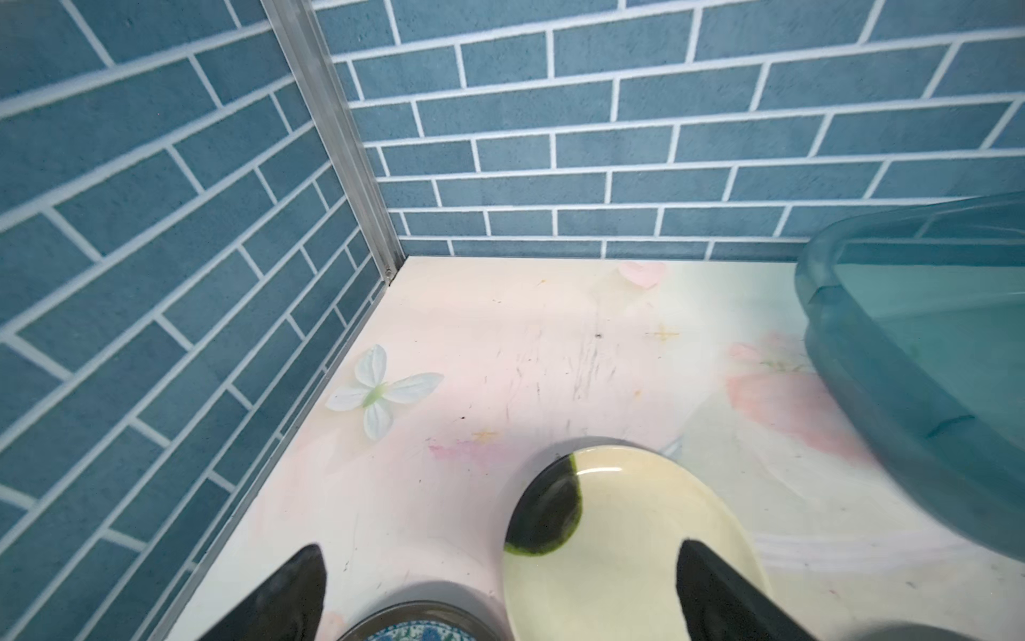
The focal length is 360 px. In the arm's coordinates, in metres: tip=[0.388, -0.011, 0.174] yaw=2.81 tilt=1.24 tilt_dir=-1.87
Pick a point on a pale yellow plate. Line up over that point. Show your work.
Pale yellow plate: at (589, 559)
Going straight down, the gripper lands at: (531, 640)
Error right in the image ≈ 0.041 m
Error up in the image ≈ 0.038 m
Image right, in the arm's axes = (cos(yaw), sin(yaw)) = (cos(2.81), sin(2.81)) = (-0.946, 0.326)
Image up, in the arm's axes = (-sin(yaw), cos(yaw)) = (-0.326, -0.946)
Move = error right × image right + error up × image up = 0.041 × (-0.946, 0.326) + 0.038 × (-0.326, -0.946) = (-0.051, -0.023) m
Target = tip + move = (0.388, -0.011) + (-0.051, -0.023) = (0.337, -0.034) m
Distance to move = √((-0.051)² + (-0.023)²) = 0.056 m
Lined up to begin with (within 0.02 m)? 0.056 ≥ 0.02, so no
